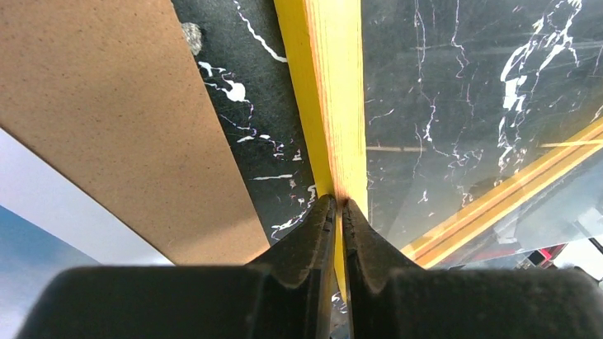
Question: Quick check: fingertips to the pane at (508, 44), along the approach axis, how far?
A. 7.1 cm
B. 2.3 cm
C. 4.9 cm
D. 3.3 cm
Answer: A

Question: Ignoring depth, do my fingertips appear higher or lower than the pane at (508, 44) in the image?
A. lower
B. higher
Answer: A

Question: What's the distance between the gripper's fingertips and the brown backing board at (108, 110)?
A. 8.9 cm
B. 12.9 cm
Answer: A

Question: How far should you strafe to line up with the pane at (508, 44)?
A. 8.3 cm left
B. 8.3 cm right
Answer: B

